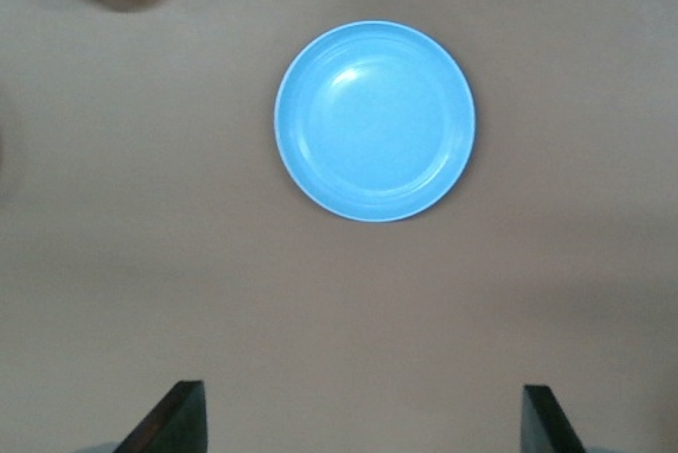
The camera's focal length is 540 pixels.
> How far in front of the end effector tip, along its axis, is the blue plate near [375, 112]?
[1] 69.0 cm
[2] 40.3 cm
[2] 40.3 cm
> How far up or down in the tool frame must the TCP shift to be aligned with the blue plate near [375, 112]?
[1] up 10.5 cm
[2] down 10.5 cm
[1] up 10.5 cm
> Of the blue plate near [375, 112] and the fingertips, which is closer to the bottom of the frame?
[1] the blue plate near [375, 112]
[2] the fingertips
[2] the fingertips
